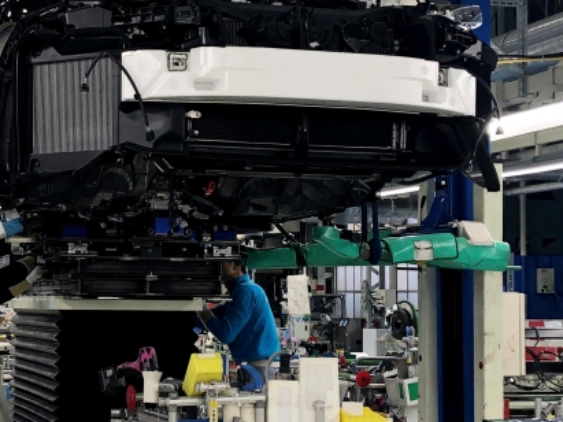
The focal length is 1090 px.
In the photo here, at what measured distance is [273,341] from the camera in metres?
6.47

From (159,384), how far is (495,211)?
98.9 inches

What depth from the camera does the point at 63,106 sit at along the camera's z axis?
335cm

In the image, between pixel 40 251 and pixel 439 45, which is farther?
pixel 40 251

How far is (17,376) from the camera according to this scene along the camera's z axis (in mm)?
5792

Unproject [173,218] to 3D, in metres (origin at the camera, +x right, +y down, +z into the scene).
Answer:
(-0.42, 0.03, 4.20)

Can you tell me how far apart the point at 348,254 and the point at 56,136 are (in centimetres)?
223

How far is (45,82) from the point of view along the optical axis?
336 centimetres

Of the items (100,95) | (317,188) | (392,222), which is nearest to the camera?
(100,95)

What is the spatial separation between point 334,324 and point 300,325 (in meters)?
0.50

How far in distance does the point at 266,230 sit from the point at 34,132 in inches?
67.7

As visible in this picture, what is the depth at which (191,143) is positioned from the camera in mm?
3369

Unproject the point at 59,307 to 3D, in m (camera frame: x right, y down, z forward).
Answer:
(-1.03, 0.45, 5.00)

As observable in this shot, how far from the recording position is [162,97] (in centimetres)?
324

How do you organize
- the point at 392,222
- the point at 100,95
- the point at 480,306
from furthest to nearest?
the point at 392,222 → the point at 480,306 → the point at 100,95

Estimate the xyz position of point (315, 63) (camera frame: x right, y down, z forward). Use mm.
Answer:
(101, -445, 3332)

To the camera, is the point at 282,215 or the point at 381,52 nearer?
the point at 381,52

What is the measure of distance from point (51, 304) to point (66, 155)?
6.22ft

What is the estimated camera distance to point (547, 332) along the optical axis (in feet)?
36.1

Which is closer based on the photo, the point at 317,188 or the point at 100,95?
the point at 100,95

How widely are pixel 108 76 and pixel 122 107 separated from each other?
10 centimetres

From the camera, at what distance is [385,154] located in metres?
3.68

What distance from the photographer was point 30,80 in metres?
3.38
